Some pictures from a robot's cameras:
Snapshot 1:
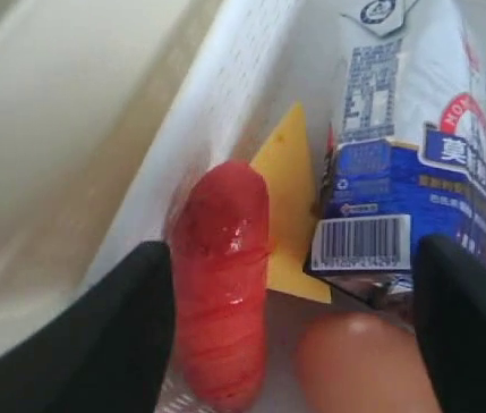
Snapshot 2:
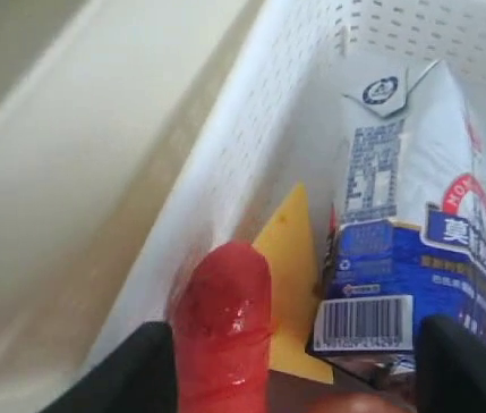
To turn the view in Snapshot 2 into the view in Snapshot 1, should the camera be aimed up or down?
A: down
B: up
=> A
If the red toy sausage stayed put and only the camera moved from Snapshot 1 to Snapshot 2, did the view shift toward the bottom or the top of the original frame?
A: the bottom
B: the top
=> B
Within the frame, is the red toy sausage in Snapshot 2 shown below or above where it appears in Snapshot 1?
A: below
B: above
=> A
